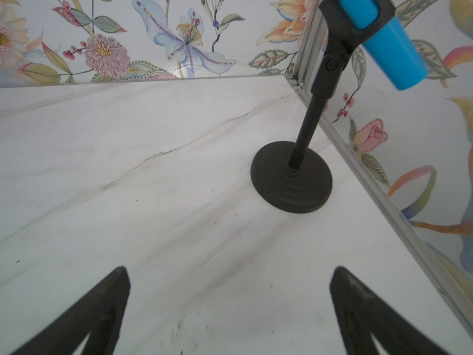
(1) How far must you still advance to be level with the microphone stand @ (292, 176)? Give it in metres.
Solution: about 0.180 m
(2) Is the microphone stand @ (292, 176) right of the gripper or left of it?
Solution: right
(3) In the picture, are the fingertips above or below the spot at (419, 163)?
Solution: below
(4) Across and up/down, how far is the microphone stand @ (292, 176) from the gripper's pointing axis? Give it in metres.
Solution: 0.090 m to the right; 0.059 m down
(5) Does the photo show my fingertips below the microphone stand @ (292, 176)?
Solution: yes
